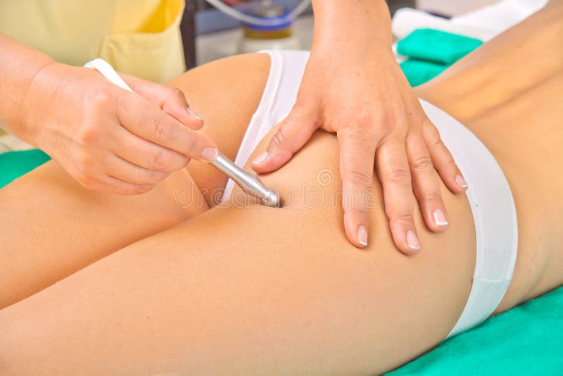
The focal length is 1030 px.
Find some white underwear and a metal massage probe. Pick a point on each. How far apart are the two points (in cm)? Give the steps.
White underwear: pixel (466, 158), depth ≈ 80.3 cm
Metal massage probe: pixel (219, 161), depth ≈ 73.0 cm
Difference in the image plane ≈ 18.9 cm
Depth difference = 80.3 - 73.0 = 7.3 cm
Straight-line distance = √(difference in the image plane² + depth difference²) = √(18.9² + 7.3²) = 20.3 cm
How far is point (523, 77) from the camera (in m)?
0.90
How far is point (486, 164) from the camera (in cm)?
80.2
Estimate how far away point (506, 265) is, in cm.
77.8
